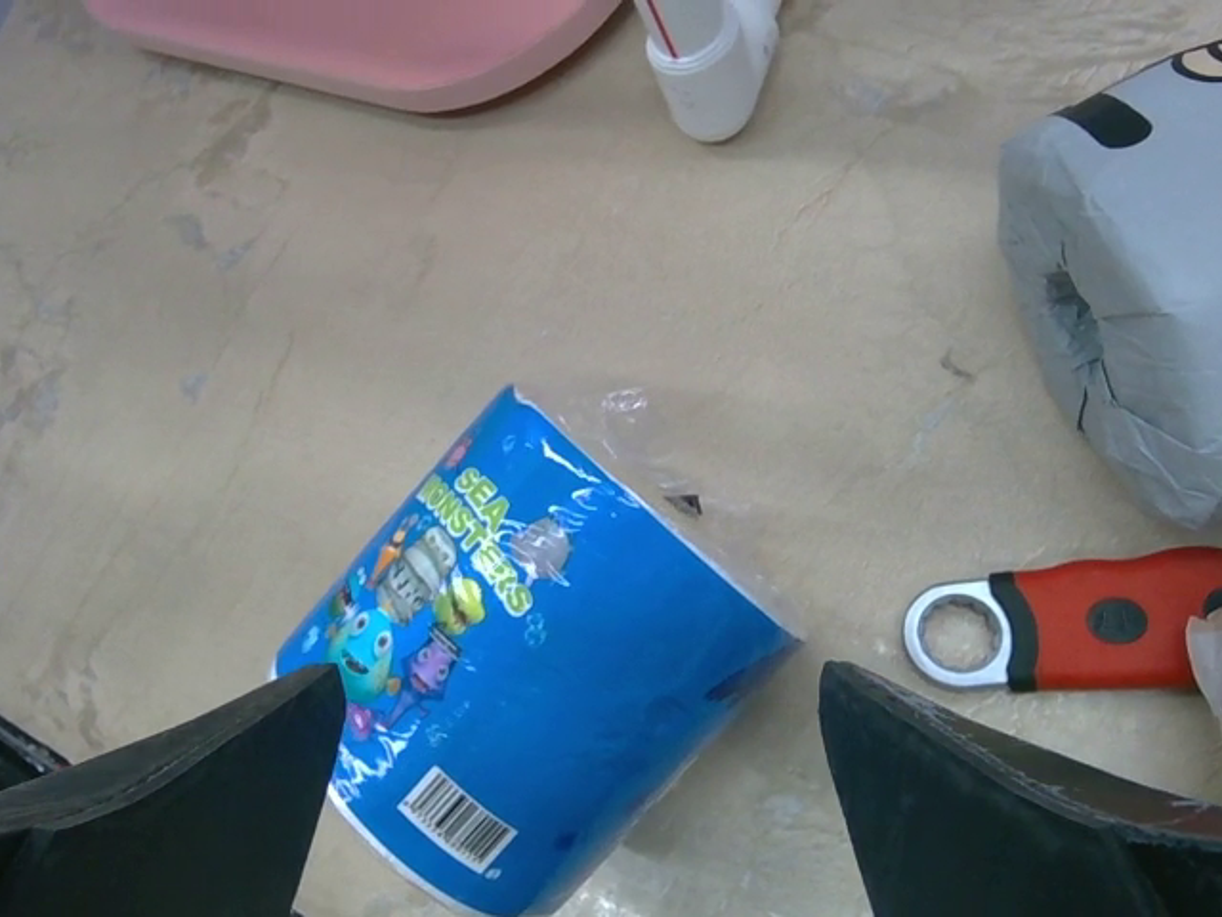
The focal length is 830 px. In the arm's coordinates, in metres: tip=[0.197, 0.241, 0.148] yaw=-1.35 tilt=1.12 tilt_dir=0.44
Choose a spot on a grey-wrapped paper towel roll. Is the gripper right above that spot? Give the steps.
Grey-wrapped paper towel roll: at (1194, 186)
Where the gripper would land: (660, 692)
Offset right in the picture ≈ 0.121 m
Offset up in the picture ≈ 0.093 m
Picture right, in the arm's axes = (cos(yaw), sin(yaw)) = (cos(-1.35), sin(-1.35)) = (0.219, -0.976)
Picture up, in the arm's axes = (-sin(yaw), cos(yaw)) = (0.976, 0.219)
Move = offset right × picture right + offset up × picture up = 0.121 × (0.219, -0.976) + 0.093 × (0.976, 0.219) = (0.117, -0.098) m
Goal = tip + move = (0.197, 0.241) + (0.117, -0.098) = (0.314, 0.143) m
Length of the move = √(0.117² + (-0.098)²) = 0.153 m
Lined up (within 0.02 m)? 0.153 ≥ 0.02, so no
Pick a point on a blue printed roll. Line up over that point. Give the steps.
Blue printed roll: at (547, 648)
Where the gripper would land: (660, 692)
Offset right in the picture ≈ -0.022 m
Offset up in the picture ≈ 0.009 m
Picture right, in the arm's axes = (cos(yaw), sin(yaw)) = (cos(-1.35), sin(-1.35)) = (0.219, -0.976)
Picture up, in the arm's axes = (-sin(yaw), cos(yaw)) = (0.976, 0.219)
Move = offset right × picture right + offset up × picture up = -0.022 × (0.219, -0.976) + 0.009 × (0.976, 0.219) = (0.004, 0.023) m
Goal = tip + move = (0.197, 0.241) + (0.004, 0.023) = (0.201, 0.264) m
Length of the move = √(0.004² + 0.023²) = 0.023 m
Already lined up (within 0.02 m)? 0.023 ≥ 0.02, so no
